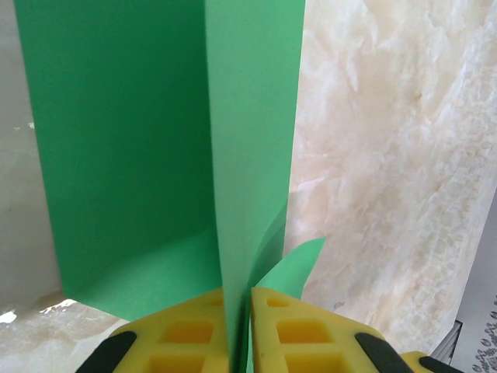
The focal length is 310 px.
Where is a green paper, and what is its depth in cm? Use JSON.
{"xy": [116, 69], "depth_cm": 8.5}
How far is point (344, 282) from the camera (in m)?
0.210
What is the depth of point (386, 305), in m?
0.280
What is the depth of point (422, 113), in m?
0.224
